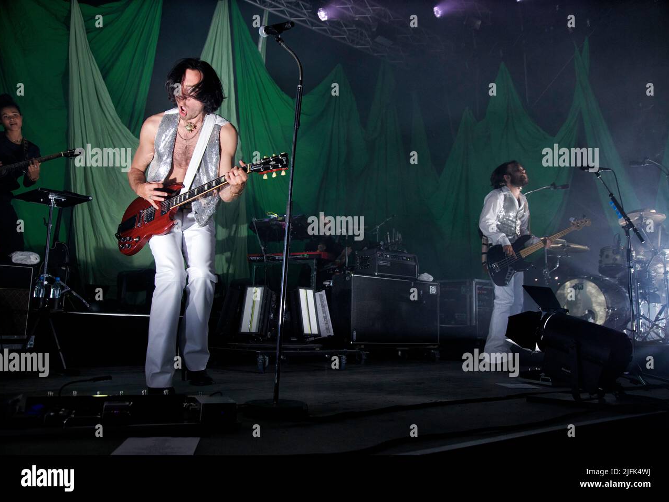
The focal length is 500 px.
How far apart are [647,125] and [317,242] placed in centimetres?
479

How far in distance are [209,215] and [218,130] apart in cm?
46

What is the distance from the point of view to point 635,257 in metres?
5.92

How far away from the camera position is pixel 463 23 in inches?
278

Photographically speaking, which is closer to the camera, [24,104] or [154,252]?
[154,252]

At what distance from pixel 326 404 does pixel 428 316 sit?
357 centimetres

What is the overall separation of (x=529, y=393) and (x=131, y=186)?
2.28 m

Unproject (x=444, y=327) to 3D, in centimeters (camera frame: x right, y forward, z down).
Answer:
(138, 627, 95)

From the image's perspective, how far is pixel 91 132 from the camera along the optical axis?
5284mm

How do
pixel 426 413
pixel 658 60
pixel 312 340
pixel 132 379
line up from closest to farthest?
pixel 426 413 → pixel 132 379 → pixel 312 340 → pixel 658 60

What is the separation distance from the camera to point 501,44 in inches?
285

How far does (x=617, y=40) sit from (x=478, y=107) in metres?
2.02

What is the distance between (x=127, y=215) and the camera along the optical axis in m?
2.59

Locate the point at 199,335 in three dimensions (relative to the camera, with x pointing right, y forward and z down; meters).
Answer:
(-0.69, 2.54, 0.43)

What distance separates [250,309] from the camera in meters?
4.32

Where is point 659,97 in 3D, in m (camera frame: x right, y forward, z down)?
(4.35, 6.71, -2.06)

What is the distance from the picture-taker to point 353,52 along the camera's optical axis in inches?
287

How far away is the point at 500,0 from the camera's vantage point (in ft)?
22.8

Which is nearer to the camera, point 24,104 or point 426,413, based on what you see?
point 426,413

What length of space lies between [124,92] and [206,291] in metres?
3.95

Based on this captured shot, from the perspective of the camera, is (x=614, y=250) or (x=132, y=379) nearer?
(x=132, y=379)

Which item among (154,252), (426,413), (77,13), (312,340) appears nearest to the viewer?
(426,413)

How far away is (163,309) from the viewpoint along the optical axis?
2324 mm
